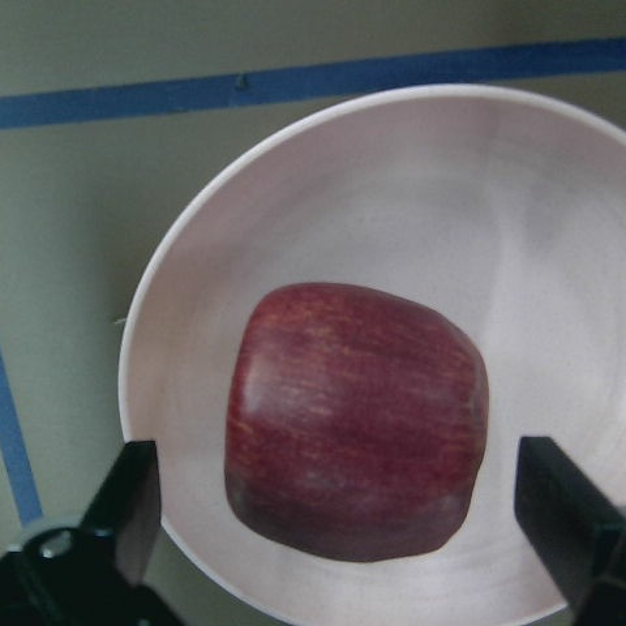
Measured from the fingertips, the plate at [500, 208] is 9.6 centimetres away.
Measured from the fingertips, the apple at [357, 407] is 2.2 centimetres away.
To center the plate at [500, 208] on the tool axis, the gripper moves 5.3 centimetres to the right and 6.3 centimetres up.
